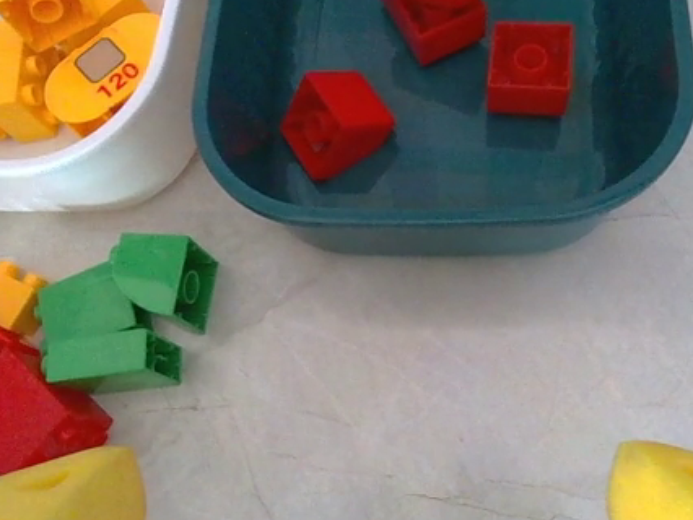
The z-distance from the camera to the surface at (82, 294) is 262 mm.
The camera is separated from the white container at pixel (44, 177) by 241 mm.
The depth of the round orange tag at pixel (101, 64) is 275 mm.
